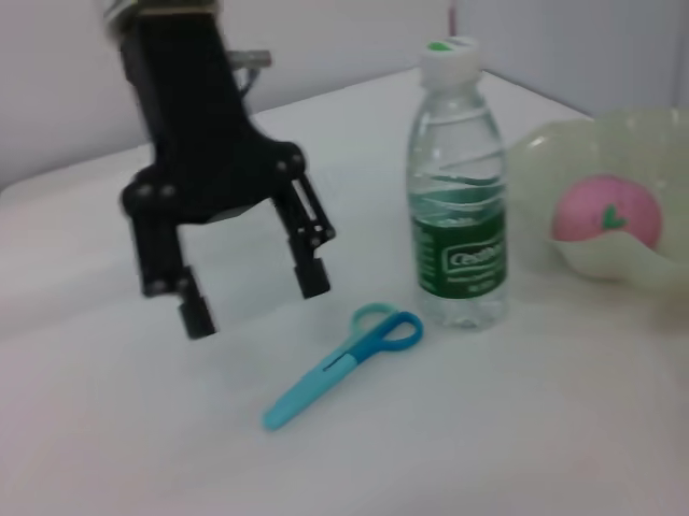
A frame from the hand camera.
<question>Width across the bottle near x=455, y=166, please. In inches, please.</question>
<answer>2.1 inches</answer>
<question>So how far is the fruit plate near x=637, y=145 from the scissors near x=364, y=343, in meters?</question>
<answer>0.290 meters</answer>
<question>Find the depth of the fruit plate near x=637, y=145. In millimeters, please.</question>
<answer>530 millimeters</answer>
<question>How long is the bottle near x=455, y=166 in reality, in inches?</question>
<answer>6.9 inches</answer>
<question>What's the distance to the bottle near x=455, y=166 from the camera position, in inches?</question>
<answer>13.7 inches</answer>
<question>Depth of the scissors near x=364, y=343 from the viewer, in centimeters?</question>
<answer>41.3 centimeters</answer>
